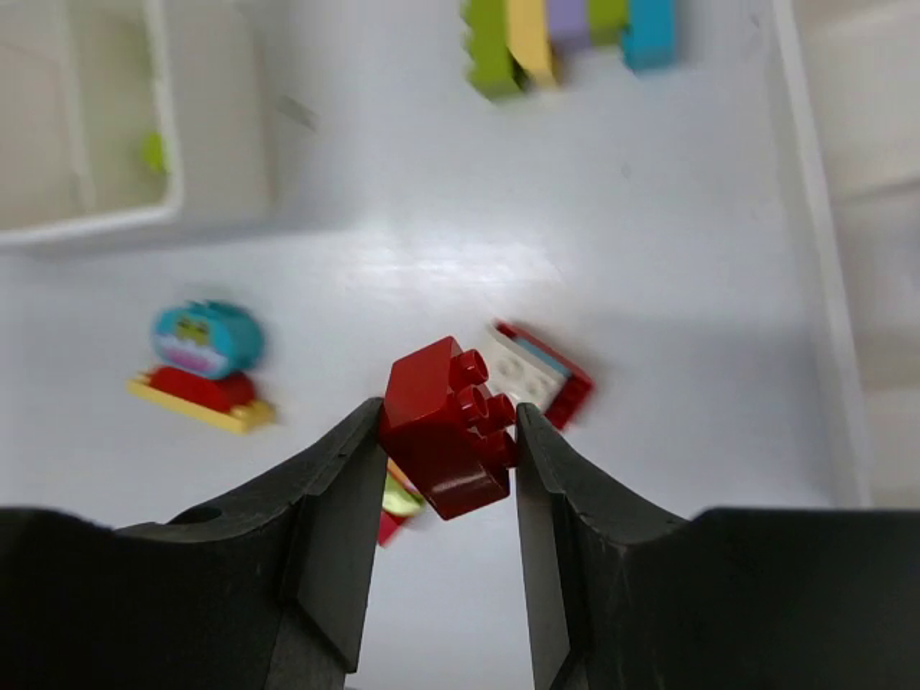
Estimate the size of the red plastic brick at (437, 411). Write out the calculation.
True span ≈ 4.3 cm
Edges: (403, 359), (496, 499)
Span in the image = √((496 - 403)² + (499 - 359)²) = 168 px
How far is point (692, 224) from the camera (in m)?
0.290
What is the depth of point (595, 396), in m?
0.314
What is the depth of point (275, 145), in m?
0.355
